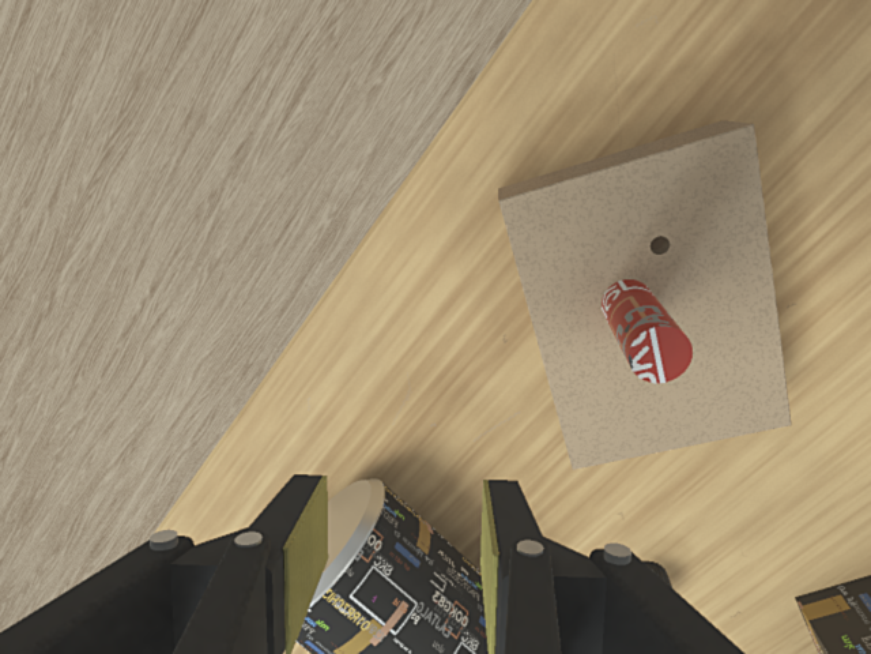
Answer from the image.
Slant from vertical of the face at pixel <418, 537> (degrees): 1°
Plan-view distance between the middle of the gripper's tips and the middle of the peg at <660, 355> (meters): 0.07 m
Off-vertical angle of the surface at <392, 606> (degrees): 51°
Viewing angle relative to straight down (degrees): 22°
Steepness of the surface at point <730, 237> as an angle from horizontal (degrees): 0°
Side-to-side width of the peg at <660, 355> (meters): 0.02 m
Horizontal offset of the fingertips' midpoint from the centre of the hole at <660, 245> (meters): 0.09 m
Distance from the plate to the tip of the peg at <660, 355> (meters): 0.05 m
